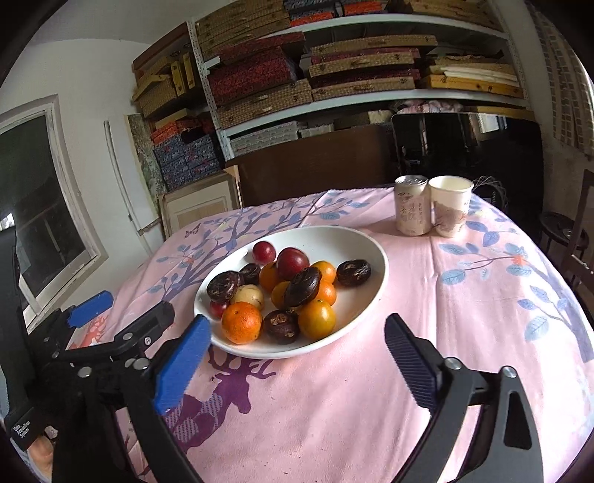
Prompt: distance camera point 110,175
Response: around 987 millimetres

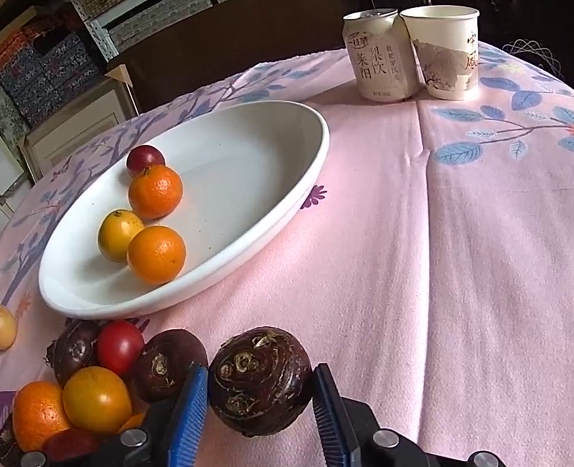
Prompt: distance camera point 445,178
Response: around 202 millimetres

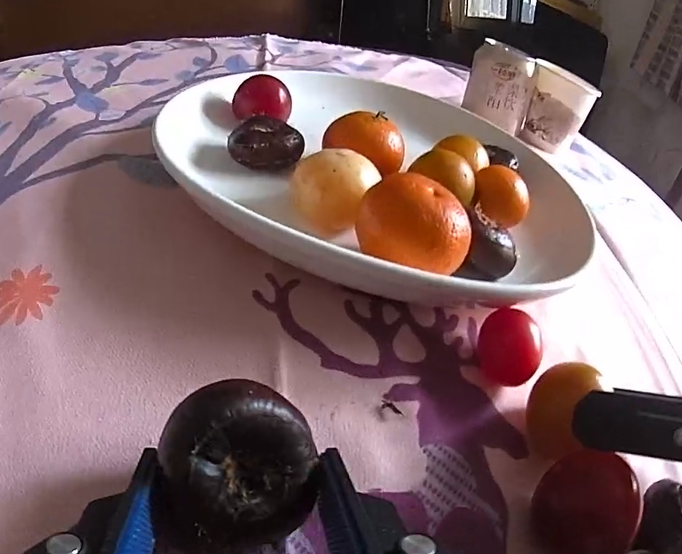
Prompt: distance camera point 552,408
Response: around 140 millimetres

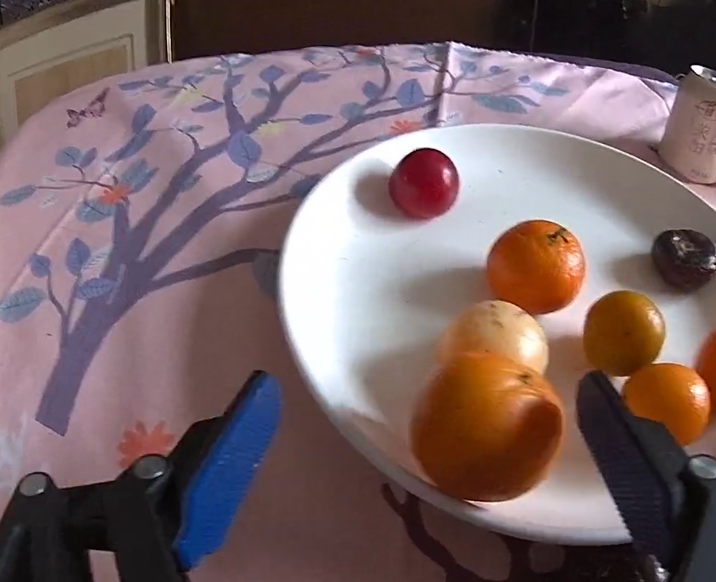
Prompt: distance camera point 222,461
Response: around 82 millimetres

